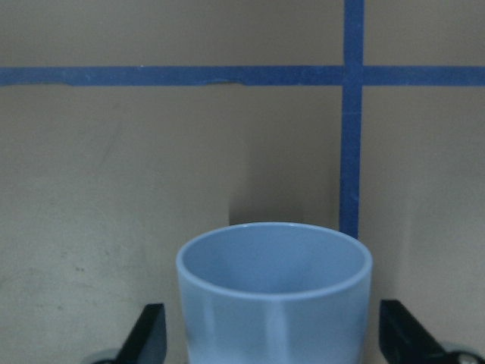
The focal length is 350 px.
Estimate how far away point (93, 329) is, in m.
0.20
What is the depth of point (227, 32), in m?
0.18
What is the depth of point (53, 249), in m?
0.19
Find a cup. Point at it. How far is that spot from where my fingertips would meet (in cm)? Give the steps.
Where the fingertips would meet: at (270, 310), depth: about 16.0 cm
Cup: at (298, 280), depth: about 17.9 cm
Forward = object depth - fingertip depth = 17.9 - 16.0 = 1.9 cm
Right of the fingertips: about 1.6 cm
Down from the fingertips: about -0.8 cm
Distance = sqrt(forward^2 + right^2 + down^2) = sqrt(1.9^2 + 1.6^2 + (-0.8)^2) = 2.6 cm
